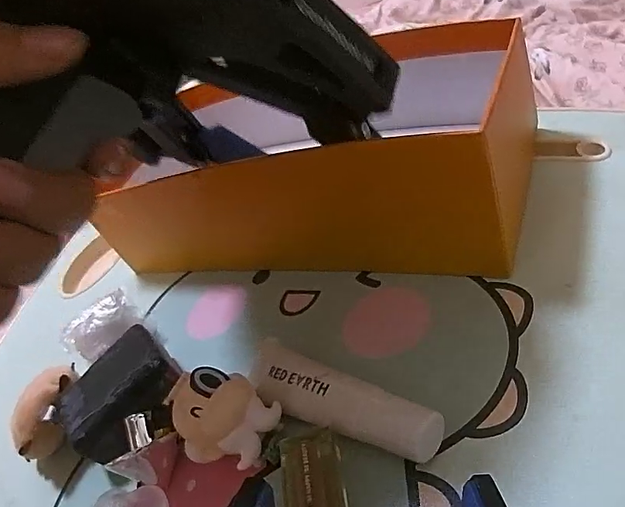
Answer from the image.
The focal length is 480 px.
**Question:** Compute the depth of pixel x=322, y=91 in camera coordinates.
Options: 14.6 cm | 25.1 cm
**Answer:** 14.6 cm

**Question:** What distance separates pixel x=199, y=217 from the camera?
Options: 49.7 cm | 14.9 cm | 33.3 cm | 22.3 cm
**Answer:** 22.3 cm

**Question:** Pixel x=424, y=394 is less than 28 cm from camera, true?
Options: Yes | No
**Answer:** Yes

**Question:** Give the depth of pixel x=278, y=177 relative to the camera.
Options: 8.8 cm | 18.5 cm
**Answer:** 18.5 cm

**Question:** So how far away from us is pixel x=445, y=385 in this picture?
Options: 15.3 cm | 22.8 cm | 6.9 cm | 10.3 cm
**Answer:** 15.3 cm

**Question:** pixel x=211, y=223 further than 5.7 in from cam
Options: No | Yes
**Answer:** Yes

